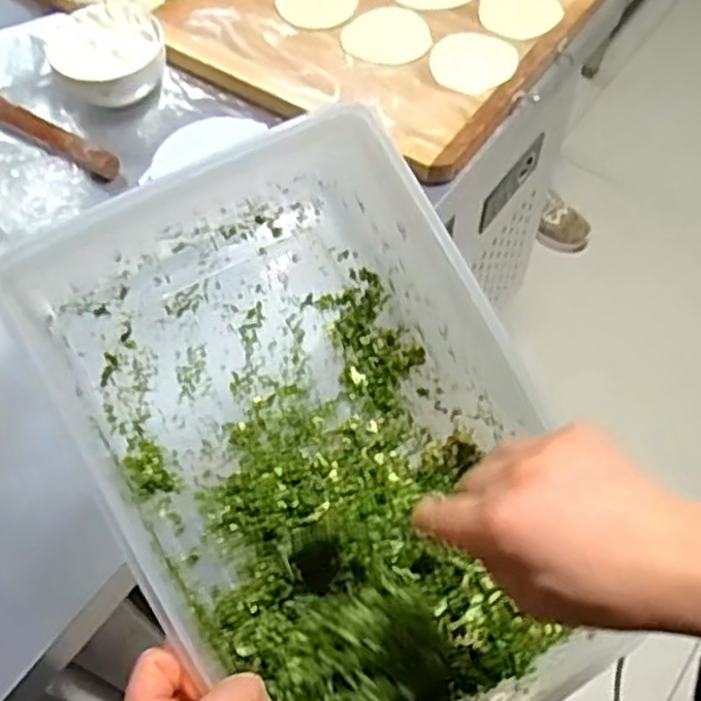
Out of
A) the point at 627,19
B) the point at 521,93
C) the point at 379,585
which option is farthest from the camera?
the point at 627,19

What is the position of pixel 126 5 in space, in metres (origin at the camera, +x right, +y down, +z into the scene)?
(-0.251, -0.384, 0.896)

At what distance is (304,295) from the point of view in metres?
0.546

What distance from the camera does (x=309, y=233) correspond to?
55.8cm

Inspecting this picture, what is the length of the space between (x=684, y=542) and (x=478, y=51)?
2.241ft

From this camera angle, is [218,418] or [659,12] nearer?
[218,418]

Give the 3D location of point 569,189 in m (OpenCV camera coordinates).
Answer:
(0.578, -0.421, 2.068)

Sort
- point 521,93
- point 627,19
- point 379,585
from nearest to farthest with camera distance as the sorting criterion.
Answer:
point 379,585, point 521,93, point 627,19

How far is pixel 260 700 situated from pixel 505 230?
922 mm

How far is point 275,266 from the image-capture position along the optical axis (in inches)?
21.54

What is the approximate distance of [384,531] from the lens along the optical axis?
1.608 ft

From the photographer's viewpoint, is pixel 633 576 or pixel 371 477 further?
pixel 371 477

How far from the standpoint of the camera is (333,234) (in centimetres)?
56.0

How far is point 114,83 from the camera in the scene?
86.2cm

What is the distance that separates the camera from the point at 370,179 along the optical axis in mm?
497

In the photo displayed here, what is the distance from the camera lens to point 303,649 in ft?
1.473

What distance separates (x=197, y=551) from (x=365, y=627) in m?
0.127

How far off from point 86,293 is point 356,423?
197 mm

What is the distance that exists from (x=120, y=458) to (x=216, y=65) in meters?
0.537

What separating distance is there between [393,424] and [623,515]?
0.233 metres

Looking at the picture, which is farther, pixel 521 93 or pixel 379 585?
pixel 521 93

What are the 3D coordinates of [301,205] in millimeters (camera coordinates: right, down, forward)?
(-35, -102, 562)

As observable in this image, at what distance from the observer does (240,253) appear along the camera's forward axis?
54.4 cm
